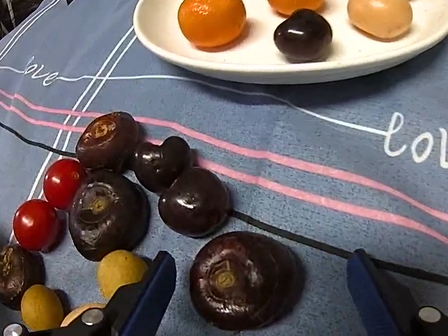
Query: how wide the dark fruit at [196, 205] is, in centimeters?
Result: Somewhere near 3.1 cm.
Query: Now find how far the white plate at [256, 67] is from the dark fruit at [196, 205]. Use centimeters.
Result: Close to 7.0 cm.
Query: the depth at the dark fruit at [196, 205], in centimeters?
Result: Its depth is about 12.9 cm.
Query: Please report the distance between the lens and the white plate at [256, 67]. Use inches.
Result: I'd say 5.4 in.
